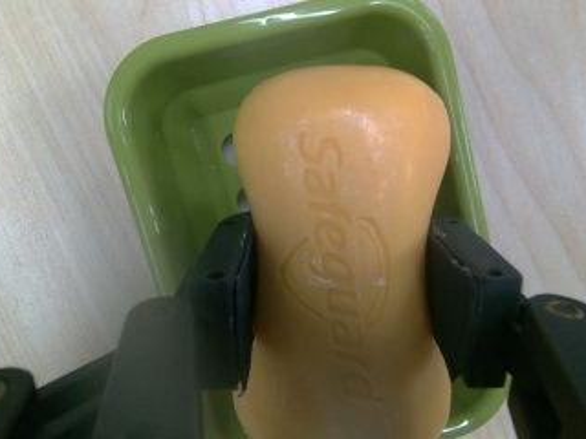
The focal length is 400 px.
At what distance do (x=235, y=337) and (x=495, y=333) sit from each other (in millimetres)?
47

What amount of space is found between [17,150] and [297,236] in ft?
0.36

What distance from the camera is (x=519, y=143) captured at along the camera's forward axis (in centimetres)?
14.4

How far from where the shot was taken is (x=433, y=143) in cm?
8.0

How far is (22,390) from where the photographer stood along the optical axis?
5.5cm

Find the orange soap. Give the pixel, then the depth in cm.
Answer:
[347, 227], 7.7 cm

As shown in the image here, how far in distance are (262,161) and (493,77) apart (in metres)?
0.11

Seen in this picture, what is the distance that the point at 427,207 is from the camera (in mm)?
83

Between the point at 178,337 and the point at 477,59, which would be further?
the point at 477,59

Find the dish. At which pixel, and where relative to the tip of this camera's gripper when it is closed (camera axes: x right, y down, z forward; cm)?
(130,117), offset (-5.2, -3.2, -1.2)

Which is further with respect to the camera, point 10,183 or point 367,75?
point 10,183

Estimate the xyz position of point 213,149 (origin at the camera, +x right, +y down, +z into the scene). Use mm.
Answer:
(-25, -23, 128)

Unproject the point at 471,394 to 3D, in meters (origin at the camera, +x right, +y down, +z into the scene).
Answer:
(0.053, 0.052, 0.117)

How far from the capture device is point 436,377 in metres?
0.09

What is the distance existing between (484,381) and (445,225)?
0.113 ft

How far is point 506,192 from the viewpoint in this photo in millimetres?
145

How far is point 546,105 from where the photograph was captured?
143mm

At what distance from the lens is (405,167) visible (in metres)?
0.08

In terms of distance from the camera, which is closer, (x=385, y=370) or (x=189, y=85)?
(x=385, y=370)
